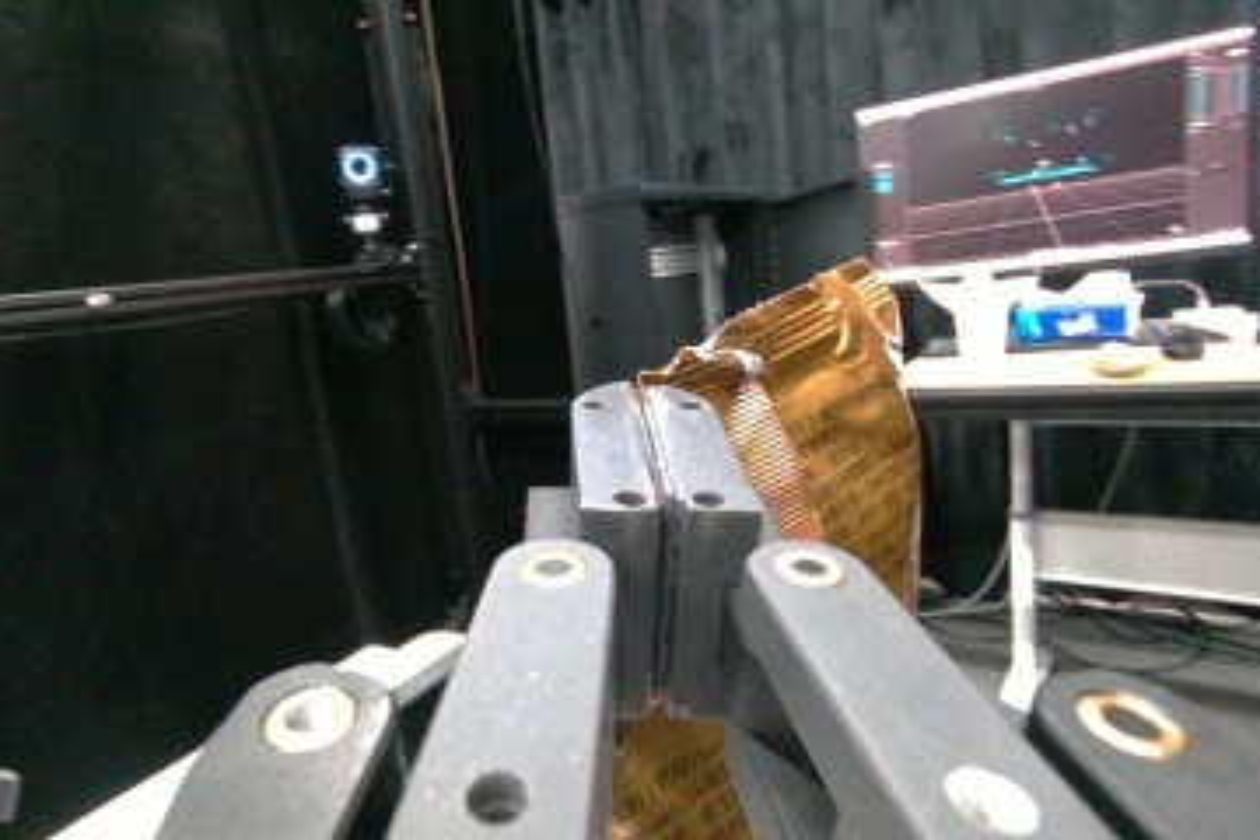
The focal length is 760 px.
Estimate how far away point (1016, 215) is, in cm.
139.3
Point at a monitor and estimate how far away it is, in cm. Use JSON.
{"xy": [1072, 166], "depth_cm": 133.4}
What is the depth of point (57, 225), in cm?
110.1
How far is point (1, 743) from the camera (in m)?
1.049
